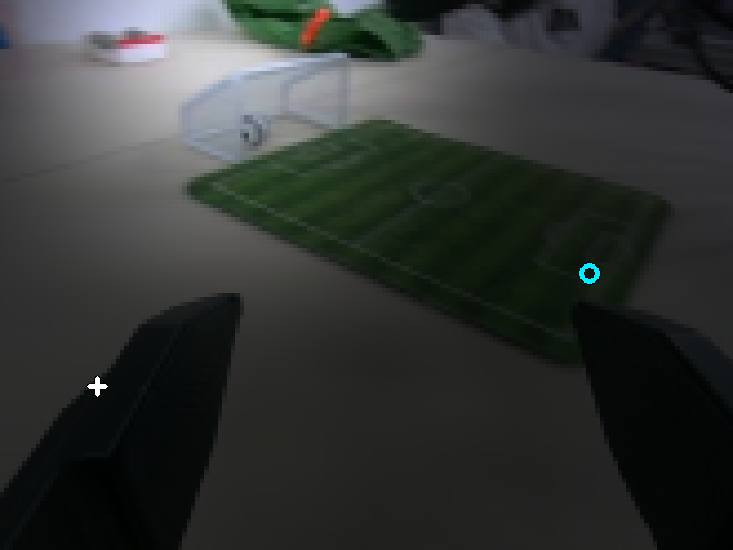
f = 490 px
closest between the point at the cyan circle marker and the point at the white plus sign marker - the point at the white plus sign marker
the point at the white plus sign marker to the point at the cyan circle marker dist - 210 millimeters
